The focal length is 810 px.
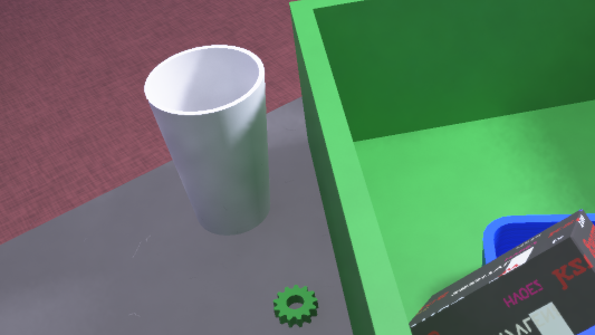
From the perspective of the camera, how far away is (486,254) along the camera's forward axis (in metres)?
0.456

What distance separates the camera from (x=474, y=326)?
0.373m

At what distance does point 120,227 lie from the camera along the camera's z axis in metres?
0.565

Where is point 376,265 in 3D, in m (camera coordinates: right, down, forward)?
(0.034, 0.042, 0.352)

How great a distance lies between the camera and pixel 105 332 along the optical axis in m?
0.497

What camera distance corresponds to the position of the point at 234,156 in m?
0.497

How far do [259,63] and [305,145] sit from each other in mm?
123

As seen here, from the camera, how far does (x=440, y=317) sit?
14.92 inches

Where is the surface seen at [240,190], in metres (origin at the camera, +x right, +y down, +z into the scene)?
(-0.036, 0.015, 0.518)

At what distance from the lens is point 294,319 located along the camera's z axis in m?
0.482

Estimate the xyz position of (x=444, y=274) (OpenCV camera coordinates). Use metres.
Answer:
(0.090, 0.065, 0.496)

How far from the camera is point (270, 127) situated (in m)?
0.631

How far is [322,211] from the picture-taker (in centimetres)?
55.4
